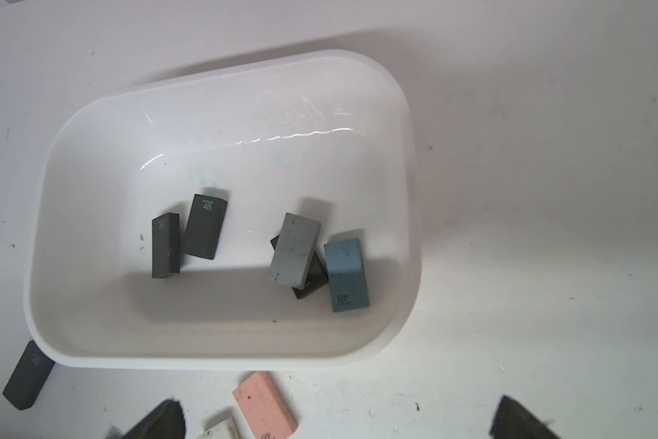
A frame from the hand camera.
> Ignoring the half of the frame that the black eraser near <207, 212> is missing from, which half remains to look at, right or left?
left
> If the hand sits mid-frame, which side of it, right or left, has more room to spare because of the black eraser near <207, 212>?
right
